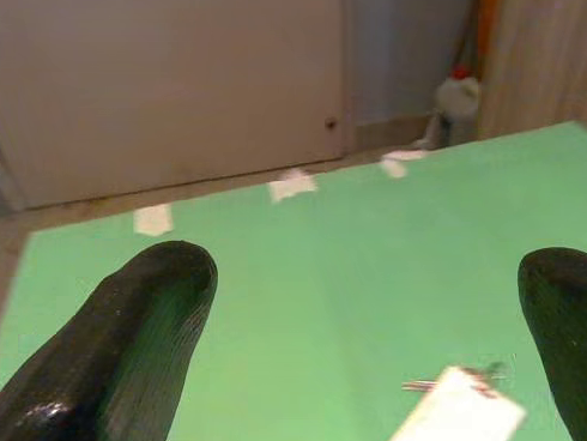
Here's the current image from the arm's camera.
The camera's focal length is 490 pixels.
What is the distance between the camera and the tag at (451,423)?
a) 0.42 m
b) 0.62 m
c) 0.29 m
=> c
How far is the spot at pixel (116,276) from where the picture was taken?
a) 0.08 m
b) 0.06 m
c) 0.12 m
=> a
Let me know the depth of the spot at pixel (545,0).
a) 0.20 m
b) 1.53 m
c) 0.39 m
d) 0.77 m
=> d
